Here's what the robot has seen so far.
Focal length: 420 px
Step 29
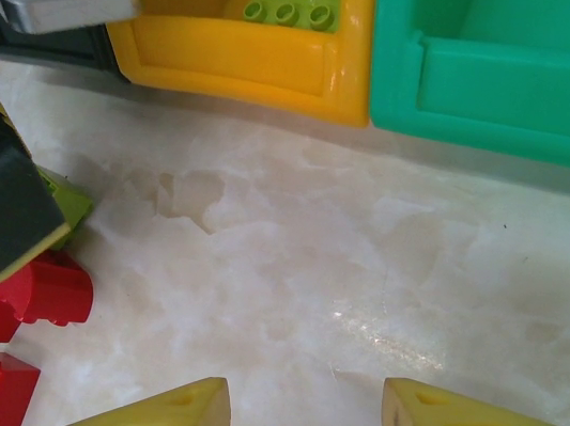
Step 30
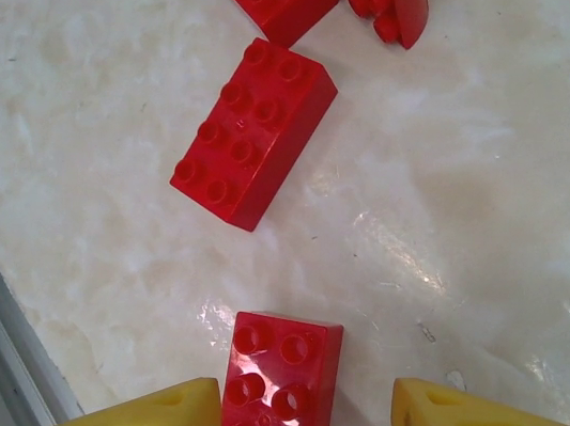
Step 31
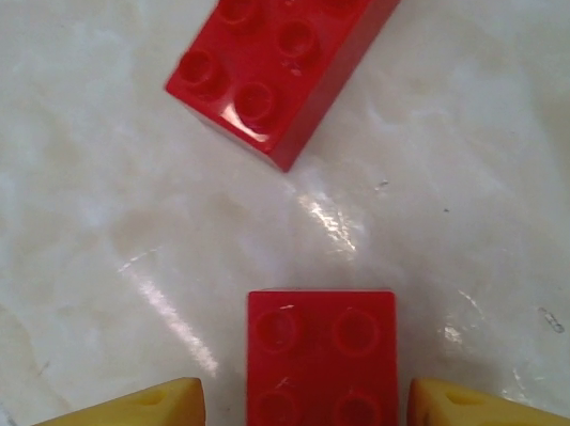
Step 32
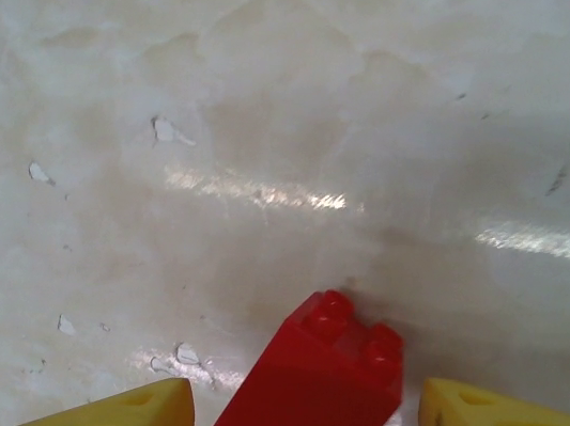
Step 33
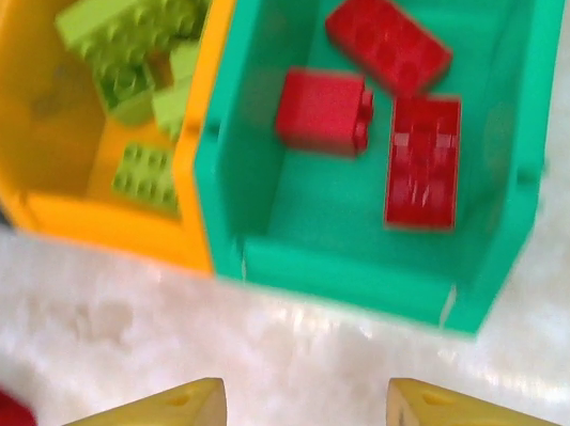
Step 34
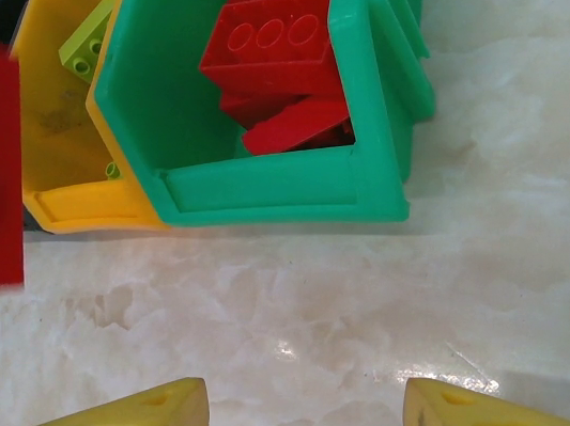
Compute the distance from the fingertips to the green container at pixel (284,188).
8.8 cm
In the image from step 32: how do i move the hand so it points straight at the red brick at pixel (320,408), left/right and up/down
right 0.3 cm and down 0.3 cm
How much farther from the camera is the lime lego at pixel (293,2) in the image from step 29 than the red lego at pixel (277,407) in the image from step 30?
4.6 cm
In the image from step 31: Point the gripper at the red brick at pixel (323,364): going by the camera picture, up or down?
up
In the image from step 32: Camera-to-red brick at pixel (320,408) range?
9.5 cm
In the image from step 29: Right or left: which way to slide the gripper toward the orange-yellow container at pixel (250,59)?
left
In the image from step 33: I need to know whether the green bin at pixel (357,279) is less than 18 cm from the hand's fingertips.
yes
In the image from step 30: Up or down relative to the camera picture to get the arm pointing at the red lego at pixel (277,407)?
down
